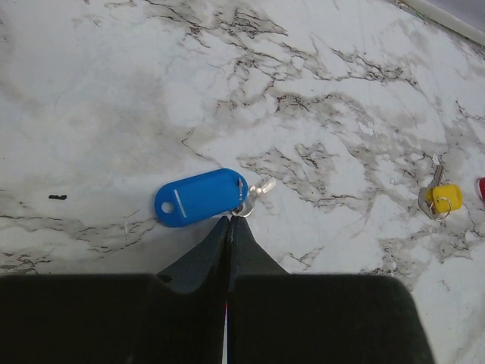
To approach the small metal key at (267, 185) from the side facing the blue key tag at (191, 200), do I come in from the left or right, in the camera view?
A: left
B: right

A: left

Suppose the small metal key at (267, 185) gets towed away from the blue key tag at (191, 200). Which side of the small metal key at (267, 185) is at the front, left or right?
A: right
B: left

A: right

